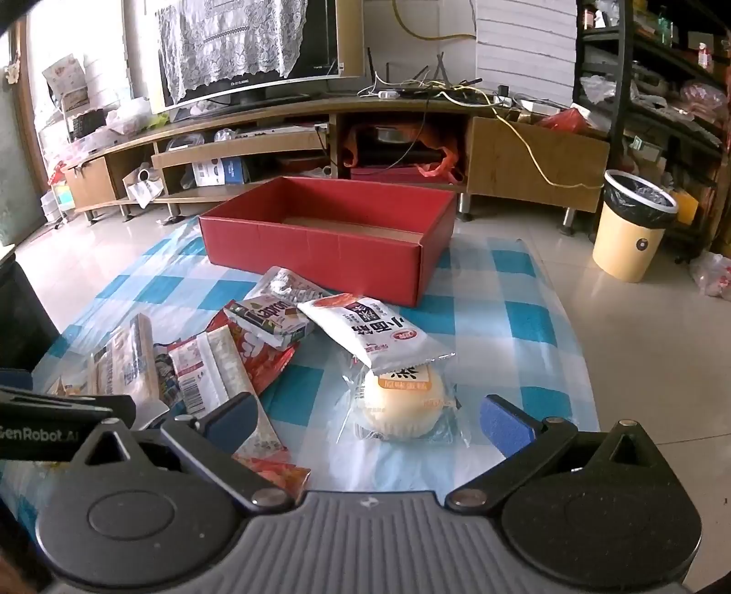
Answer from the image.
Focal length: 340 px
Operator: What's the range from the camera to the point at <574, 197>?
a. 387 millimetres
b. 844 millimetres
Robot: b.
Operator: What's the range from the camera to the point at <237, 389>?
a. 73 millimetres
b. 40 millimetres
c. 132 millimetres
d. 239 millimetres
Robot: d.
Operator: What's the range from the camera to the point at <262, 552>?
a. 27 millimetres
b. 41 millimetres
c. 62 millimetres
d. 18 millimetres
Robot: b.
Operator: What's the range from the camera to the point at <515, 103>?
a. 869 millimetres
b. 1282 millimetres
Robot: a.
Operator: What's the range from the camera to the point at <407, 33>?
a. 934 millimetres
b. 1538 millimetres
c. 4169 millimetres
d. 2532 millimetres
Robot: a.
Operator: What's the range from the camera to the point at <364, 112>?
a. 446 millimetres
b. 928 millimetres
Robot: b.
